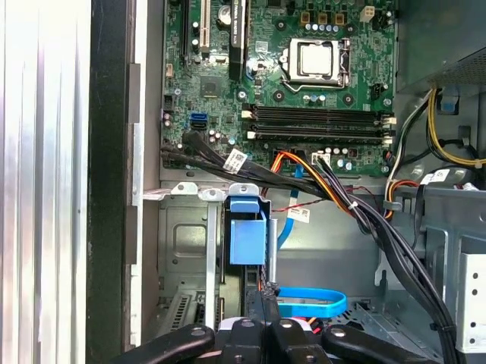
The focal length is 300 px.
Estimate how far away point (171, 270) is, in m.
0.324
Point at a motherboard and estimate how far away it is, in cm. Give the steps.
Pixel: (269, 76)
Endpoints: (163, 84), (393, 88)
Apparent size = √((393 - 163)² + (88 - 84)²) = 230 px
Real size ≈ 24.5 cm
Depth = focal length × real size / apparent size = 300 × 24.5 / 230 = 32.0 cm
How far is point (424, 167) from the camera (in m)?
0.332
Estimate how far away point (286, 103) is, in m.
0.314
